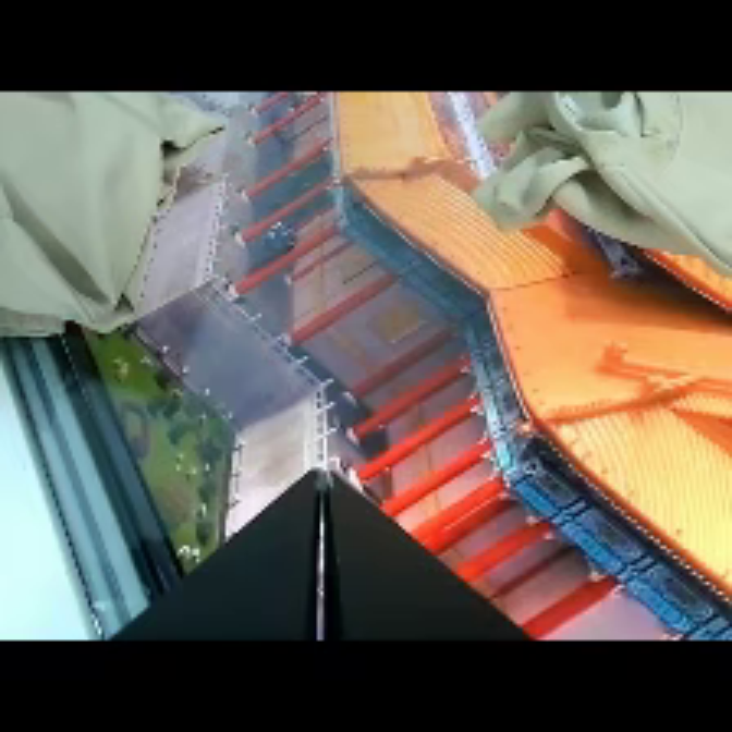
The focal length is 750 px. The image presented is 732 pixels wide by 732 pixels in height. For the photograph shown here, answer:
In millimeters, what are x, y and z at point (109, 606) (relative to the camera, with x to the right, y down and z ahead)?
(-146, 141, 526)

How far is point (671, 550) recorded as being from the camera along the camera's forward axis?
0.428m

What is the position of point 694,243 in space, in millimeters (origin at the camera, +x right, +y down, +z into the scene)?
(246, -106, 491)

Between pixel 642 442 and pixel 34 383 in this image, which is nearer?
pixel 642 442

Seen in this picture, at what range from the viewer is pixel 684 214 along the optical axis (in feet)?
1.616

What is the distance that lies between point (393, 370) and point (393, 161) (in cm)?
22.8

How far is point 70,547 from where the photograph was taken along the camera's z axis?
22.19 inches

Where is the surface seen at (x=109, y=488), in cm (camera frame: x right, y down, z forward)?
(-16.1, 6.4, 57.9)

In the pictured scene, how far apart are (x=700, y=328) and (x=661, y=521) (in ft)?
0.464

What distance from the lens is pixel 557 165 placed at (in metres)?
0.521

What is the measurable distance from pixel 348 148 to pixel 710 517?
0.451 m

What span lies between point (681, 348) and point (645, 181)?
4.45 inches

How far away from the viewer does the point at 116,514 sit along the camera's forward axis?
22.22 inches

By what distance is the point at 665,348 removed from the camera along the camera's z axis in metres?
0.492

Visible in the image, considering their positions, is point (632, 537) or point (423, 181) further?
point (423, 181)

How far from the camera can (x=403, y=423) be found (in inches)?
20.70

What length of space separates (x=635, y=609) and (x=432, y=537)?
0.402 ft

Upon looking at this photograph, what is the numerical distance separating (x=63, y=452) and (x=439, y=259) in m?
0.342

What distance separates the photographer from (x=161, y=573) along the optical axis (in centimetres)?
52.4

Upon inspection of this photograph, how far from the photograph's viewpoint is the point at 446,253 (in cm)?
59.2
